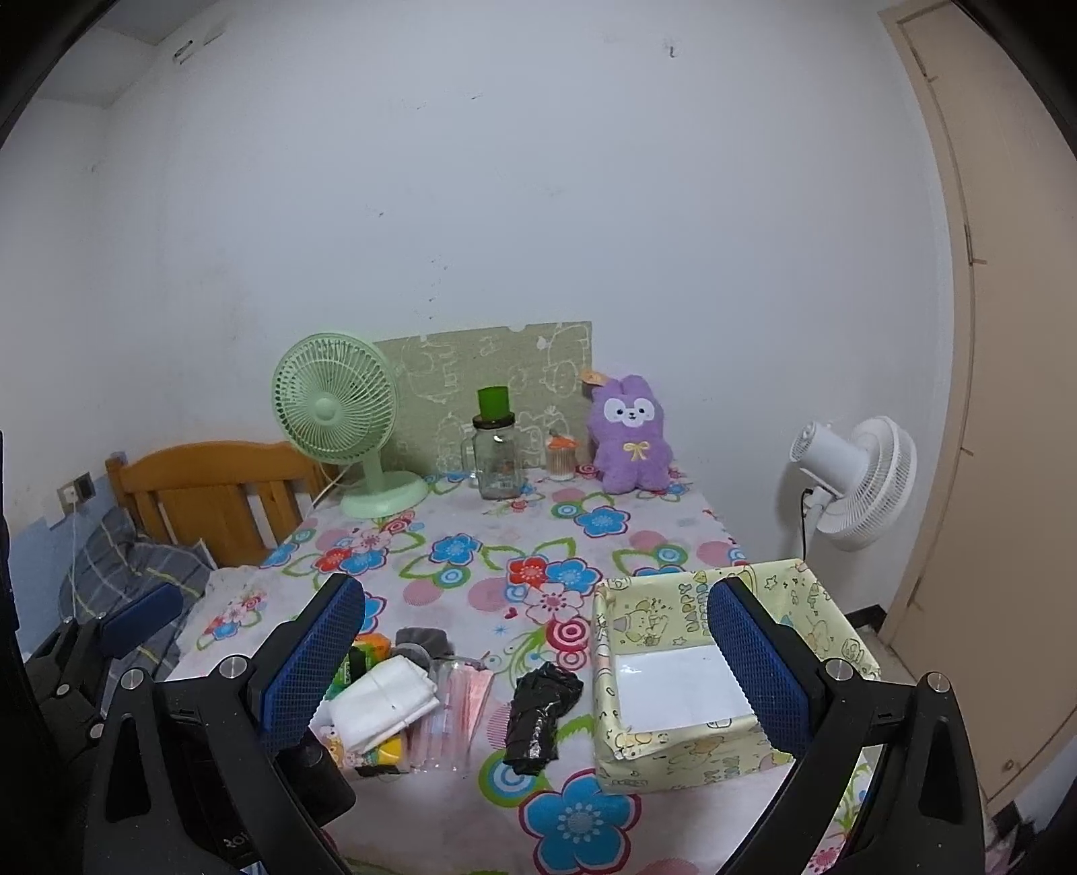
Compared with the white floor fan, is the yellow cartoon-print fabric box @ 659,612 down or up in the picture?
down

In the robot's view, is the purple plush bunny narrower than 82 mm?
No.

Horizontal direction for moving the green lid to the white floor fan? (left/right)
right

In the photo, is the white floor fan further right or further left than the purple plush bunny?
right

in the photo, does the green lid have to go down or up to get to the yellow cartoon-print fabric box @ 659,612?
down

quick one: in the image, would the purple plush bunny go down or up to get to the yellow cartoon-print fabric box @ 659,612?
down

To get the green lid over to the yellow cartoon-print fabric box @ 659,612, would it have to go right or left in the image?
right

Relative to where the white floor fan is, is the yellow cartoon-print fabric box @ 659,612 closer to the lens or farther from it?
closer

